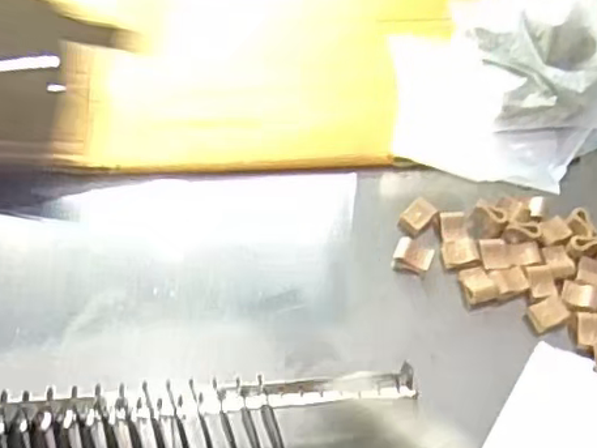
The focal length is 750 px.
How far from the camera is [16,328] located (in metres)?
0.532

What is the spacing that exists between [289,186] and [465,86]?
0.178m

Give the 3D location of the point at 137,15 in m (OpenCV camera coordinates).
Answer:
(-0.139, -0.181, 0.648)

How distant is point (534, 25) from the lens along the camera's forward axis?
0.653 m

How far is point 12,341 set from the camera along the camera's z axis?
1.720 feet

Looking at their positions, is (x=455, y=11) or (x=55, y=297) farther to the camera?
(x=455, y=11)

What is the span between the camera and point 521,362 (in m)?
0.548

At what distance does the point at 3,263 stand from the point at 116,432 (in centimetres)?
17.5

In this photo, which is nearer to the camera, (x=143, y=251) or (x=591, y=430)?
(x=591, y=430)

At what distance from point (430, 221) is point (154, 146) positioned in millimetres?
238

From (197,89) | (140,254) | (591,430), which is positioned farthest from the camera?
(197,89)

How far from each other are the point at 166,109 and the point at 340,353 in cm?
26.1

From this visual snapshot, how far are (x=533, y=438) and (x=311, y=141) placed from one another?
0.973ft

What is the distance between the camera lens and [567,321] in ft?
1.847

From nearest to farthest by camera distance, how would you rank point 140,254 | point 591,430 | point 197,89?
point 591,430
point 140,254
point 197,89

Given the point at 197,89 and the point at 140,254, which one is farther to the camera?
the point at 197,89

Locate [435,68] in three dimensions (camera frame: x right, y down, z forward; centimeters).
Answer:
(11.9, -13.5, 66.0)

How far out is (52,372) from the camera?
1.664 feet

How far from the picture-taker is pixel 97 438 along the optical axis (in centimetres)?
47.5

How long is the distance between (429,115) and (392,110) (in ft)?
0.105

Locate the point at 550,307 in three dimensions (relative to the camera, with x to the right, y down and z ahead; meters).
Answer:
(0.189, 0.063, 0.568)

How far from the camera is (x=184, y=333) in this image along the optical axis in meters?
0.538

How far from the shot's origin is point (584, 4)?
677 millimetres
